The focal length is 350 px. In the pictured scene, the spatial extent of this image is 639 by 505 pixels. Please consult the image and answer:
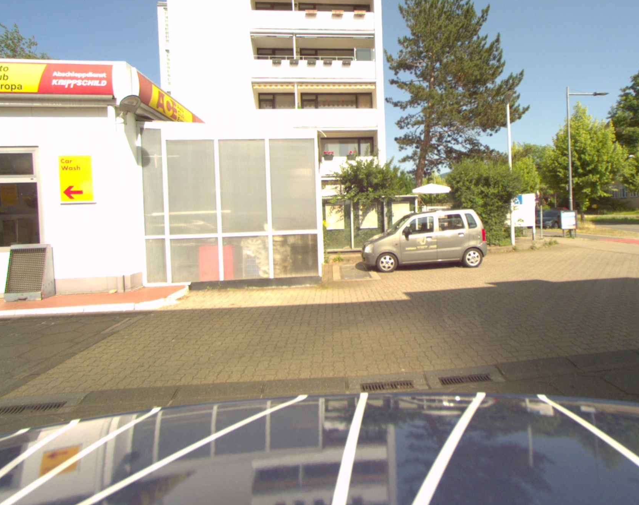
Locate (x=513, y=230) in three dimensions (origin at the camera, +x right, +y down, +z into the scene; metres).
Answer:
(7.51, -0.83, 12.41)

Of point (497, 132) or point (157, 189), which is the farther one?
point (497, 132)

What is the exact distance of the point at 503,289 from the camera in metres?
6.78

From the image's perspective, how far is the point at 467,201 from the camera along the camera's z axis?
1130 cm

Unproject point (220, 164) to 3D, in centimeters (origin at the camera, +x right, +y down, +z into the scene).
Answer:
(-201, -185, 742)

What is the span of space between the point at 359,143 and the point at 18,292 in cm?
1693

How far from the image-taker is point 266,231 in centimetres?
748

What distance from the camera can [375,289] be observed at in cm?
762

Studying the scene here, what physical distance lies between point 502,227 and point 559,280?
5064 mm

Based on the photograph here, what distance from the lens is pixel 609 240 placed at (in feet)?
47.6

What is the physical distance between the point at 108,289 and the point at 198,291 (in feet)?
5.09

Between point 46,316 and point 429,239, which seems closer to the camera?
point 46,316

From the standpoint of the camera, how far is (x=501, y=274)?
27.2ft

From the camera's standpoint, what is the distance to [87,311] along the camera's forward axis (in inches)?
264

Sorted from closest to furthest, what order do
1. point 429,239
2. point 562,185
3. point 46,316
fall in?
1. point 46,316
2. point 429,239
3. point 562,185

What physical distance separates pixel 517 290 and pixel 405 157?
40.2 feet

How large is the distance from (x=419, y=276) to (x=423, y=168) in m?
13.5

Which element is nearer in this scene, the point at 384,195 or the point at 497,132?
the point at 384,195

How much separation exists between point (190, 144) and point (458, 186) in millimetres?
8437

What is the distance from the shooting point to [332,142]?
20443 mm

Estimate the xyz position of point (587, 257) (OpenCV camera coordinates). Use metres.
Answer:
(8.34, 0.17, 9.77)

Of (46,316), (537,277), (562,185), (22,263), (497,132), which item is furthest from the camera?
(562,185)

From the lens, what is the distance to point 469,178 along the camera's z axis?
1116 centimetres
